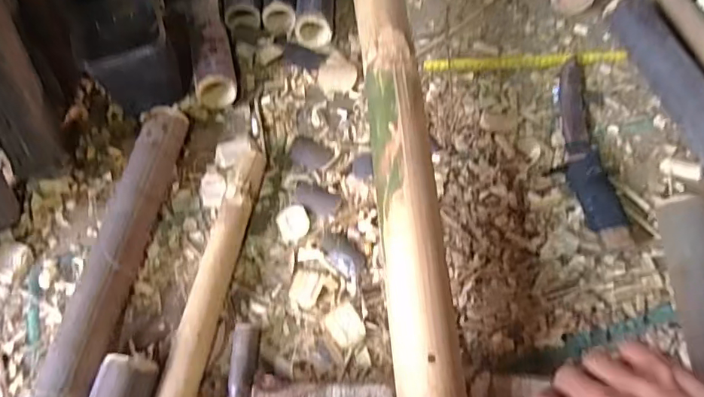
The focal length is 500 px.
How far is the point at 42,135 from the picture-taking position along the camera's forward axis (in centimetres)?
59.9

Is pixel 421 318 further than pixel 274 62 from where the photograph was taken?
No

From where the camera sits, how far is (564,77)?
2.310 feet

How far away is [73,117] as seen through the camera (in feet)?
2.234

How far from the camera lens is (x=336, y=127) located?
682mm

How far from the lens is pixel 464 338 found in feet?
1.828

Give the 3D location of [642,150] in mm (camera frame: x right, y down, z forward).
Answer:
(375, -64, 657)

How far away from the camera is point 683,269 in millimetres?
559

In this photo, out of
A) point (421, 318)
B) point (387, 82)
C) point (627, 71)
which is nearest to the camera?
point (421, 318)

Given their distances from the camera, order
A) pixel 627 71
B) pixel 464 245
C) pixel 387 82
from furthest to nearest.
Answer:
1. pixel 627 71
2. pixel 464 245
3. pixel 387 82

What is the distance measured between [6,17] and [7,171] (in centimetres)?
21.0

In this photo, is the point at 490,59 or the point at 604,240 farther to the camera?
the point at 490,59

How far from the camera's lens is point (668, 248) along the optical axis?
0.580 m

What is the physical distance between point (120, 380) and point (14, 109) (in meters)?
0.343

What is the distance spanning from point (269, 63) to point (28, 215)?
380 millimetres

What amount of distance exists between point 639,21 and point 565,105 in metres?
0.157

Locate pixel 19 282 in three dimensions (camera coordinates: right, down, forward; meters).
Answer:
(-0.396, 0.099, 0.580)

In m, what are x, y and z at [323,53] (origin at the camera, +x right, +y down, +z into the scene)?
(-0.043, -0.217, 0.727)

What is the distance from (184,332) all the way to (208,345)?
31 millimetres

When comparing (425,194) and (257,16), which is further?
(257,16)

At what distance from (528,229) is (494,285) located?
0.084 metres

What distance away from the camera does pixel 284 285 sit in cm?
57.7

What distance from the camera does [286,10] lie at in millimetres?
723
